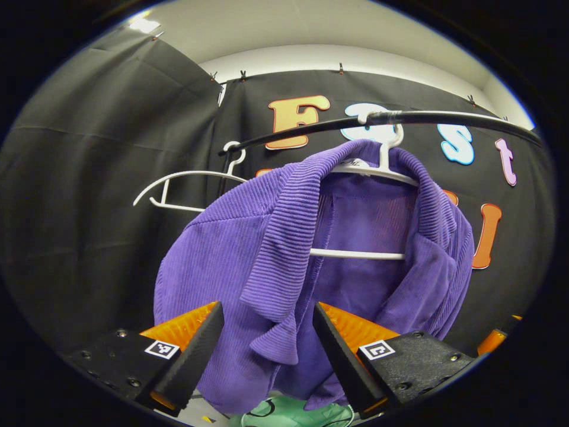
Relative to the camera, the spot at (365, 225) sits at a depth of 191 mm.
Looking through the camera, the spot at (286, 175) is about 162 mm away.
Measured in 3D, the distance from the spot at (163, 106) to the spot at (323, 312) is 875 mm.
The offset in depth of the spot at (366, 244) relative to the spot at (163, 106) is -339 mm.
